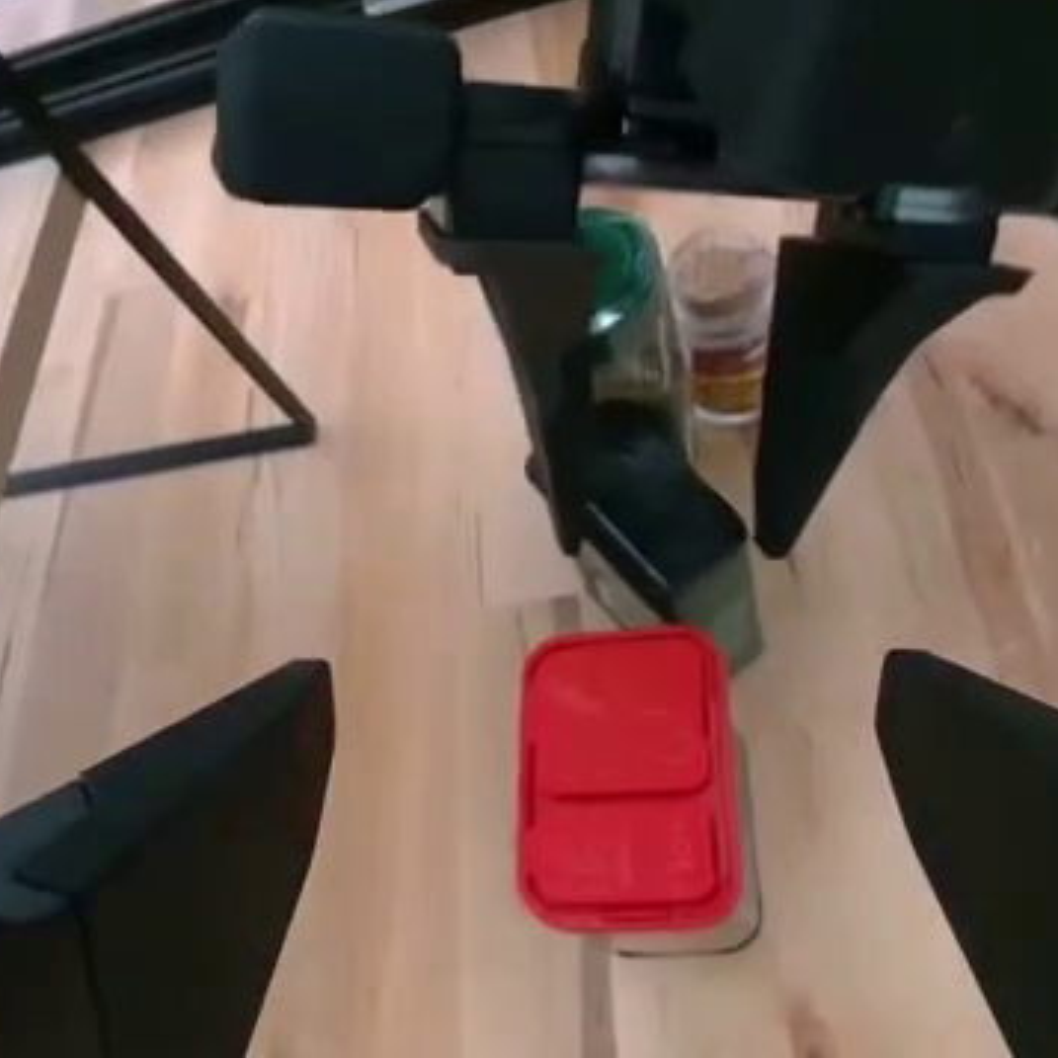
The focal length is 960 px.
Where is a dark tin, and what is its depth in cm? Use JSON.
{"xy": [656, 537], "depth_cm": 23.2}
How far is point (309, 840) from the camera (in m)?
0.10
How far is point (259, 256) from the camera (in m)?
0.44
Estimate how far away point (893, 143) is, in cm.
12.6
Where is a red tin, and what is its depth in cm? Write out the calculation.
Location: (620, 777)
Edge pixels: (632, 632), (632, 935)
Apparent span = 935 - 632 = 303 px
Physical span ~ 6.5 cm
Distance = focal length * physical span / apparent span = 960 * 6.5 / 303 = 20.6 cm
